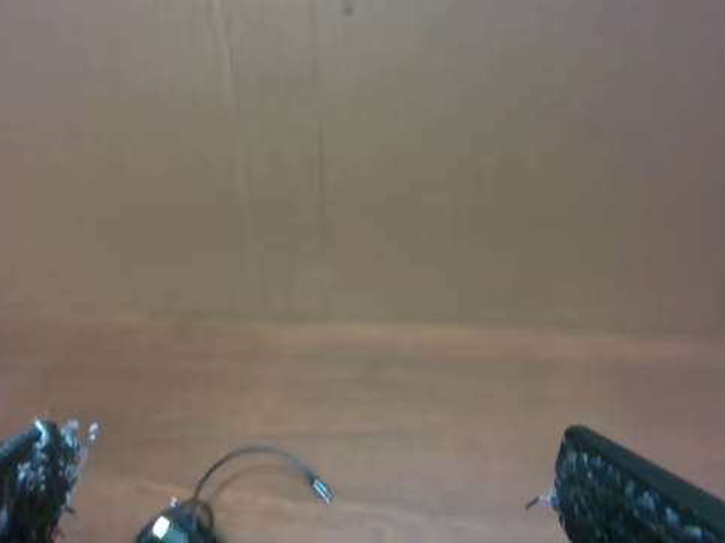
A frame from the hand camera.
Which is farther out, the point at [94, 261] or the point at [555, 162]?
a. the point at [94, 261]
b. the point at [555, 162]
a.
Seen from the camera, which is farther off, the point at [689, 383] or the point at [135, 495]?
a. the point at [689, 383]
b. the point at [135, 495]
a.
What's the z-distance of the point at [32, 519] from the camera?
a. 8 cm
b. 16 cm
a.
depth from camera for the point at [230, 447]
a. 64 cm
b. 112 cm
a.
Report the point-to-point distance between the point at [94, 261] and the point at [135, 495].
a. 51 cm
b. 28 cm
a.
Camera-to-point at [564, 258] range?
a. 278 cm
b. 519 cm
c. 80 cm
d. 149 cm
c.
